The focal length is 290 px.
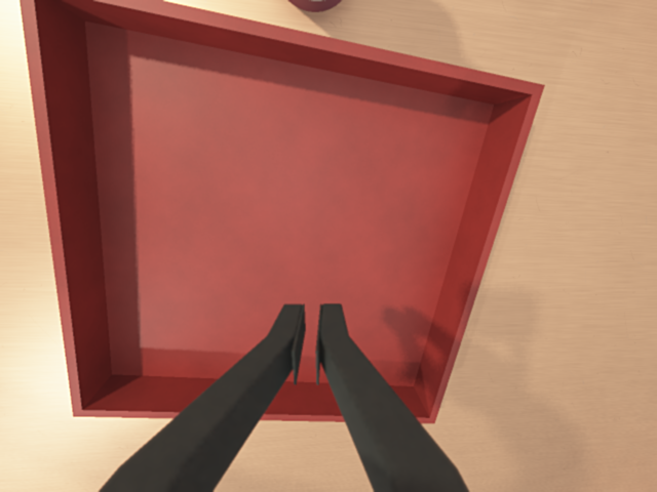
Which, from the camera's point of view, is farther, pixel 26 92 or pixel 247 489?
pixel 247 489

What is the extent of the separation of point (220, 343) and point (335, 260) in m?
0.128

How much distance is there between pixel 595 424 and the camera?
0.351m

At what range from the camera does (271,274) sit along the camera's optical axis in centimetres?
24.3

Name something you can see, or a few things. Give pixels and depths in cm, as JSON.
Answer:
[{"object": "tray", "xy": [259, 199], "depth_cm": 22.4}]

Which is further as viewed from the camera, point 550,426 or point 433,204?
point 550,426

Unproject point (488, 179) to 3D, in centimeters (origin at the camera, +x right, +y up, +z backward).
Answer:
(12.2, 5.1, -21.9)

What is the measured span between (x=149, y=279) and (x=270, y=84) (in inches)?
7.04

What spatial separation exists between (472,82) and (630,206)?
0.716 feet

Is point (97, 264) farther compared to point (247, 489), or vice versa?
point (247, 489)

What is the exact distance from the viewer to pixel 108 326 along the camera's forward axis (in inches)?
9.49

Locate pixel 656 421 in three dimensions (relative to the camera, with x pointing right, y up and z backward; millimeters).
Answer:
(415, -223, -362)

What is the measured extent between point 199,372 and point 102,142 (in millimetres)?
204

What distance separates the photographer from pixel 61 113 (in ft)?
0.556

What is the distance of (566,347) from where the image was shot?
30.9cm

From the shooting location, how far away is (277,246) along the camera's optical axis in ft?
0.777

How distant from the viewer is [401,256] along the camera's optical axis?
0.252m

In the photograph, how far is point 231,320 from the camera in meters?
0.252
